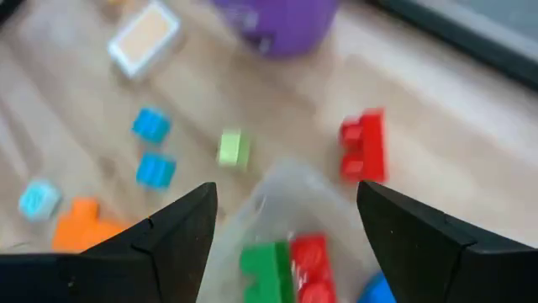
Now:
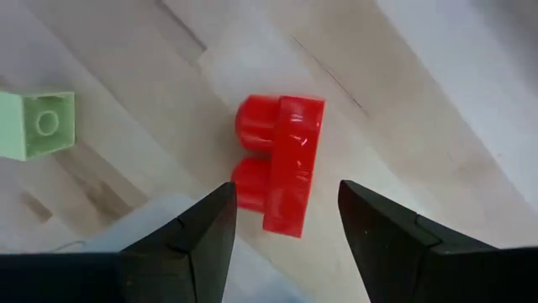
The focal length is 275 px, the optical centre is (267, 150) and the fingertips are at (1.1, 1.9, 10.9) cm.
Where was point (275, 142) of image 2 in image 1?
[363, 136]
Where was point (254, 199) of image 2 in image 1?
[356, 168]
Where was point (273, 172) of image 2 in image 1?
[365, 149]
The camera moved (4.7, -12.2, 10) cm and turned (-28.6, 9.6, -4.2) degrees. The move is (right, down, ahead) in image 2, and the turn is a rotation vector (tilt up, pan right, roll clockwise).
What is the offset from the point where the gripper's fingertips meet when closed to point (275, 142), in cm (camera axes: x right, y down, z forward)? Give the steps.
In image 1: (363, 136)
Lens distortion: small
With the camera's turn undone = (363, 136) rotated by (28.6, -9.6, 4.2) degrees = (330, -7)
Disparity in y = -7 - 142 = -149 px
Pixels from centre = -7 - 150 = -157 px
Depth = (focal length * move down - pixels from centre * move ahead) / disparity = (275 * (-12.2) - (-157) * 10) / (-149) = (-3355 - (-1570)) / (-149) = -1785 / (-149) = 12.0 cm
Right of the camera = (x - centre x) * depth / focal length = (275 - 267) * 12.0 / 275 = 0.3 cm
Down from the camera = (y - centre y) * depth / focal length = (142 - 150) * 12.0 / 275 = -0.3 cm
From the fingertips = (right, down, depth) - fingertips = (0.3, -0.3, 12.0) - (1.1, 1.9, 10.9) = (-0.8, -2.2, 1.1) cm
Between the fingers? no
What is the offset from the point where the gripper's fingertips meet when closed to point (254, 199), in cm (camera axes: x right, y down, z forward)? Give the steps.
In image 1: (356, 168)
Lens distortion: small
With the camera's turn undone = (356, 168) rotated by (28.6, -9.6, 4.2) degrees = (316, 30)
Disparity in y = 30 - 199 = -169 px
Pixels from centre = 30 - 150 = -120 px
Depth = (focal length * move down - pixels from centre * move ahead) / disparity = (275 * (-12.2) - (-120) * 10) / (-169) = (-3355 - (-1200)) / (-169) = -2155 / (-169) = 12.8 cm
Right of the camera = (x - centre x) * depth / focal length = (254 - 267) * 12.8 / 275 = -0.6 cm
Down from the camera = (y - centre y) * depth / focal length = (199 - 150) * 12.8 / 275 = 2.3 cm
From the fingertips = (right, down, depth) - fingertips = (-0.6, 2.3, 12.8) - (1.1, 1.9, 10.9) = (-1.7, 0.4, 1.9) cm
Between the fingers? no
